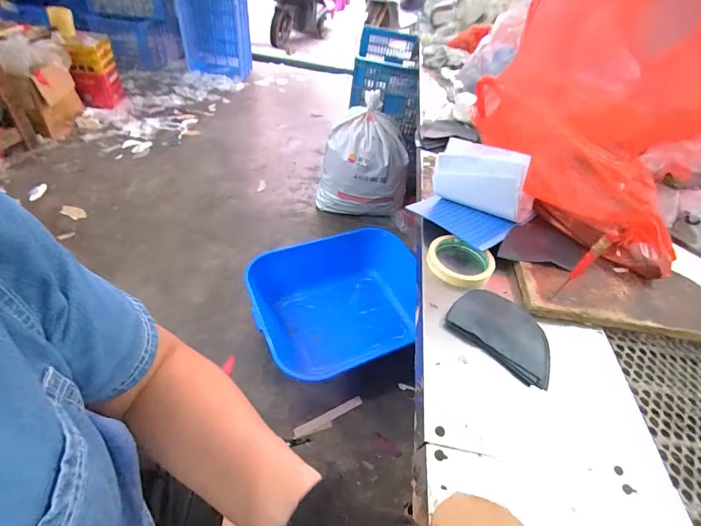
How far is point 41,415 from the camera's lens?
0.532ft

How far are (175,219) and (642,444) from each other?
5.449ft

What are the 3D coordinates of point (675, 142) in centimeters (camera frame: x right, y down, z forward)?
(54.7, -20.2, 59.7)

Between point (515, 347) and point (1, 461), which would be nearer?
point (1, 461)

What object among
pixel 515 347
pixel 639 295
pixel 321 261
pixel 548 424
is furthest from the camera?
pixel 321 261

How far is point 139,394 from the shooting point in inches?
11.11

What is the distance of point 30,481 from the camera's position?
154 millimetres

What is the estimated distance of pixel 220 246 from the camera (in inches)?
59.58

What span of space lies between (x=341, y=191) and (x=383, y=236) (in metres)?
0.358

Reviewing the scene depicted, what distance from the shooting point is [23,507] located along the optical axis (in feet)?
0.496

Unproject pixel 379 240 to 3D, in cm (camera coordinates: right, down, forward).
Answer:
(11.6, -8.9, 141.5)

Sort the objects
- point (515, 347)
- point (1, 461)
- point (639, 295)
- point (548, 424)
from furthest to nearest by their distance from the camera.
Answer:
point (639, 295)
point (515, 347)
point (548, 424)
point (1, 461)

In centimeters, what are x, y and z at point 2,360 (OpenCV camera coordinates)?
(-14.9, 4.2, 15.2)

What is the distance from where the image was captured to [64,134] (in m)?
1.776

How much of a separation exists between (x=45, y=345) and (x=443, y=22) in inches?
65.51

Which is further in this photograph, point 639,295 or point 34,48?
point 34,48

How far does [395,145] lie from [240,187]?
0.790 m

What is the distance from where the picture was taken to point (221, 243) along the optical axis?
152.1 cm

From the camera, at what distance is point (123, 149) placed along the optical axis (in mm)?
1905

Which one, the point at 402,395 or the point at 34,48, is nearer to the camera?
the point at 402,395

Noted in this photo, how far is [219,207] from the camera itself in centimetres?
160.7

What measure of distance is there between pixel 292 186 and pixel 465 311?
5.155 ft

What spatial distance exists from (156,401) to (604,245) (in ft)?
1.521
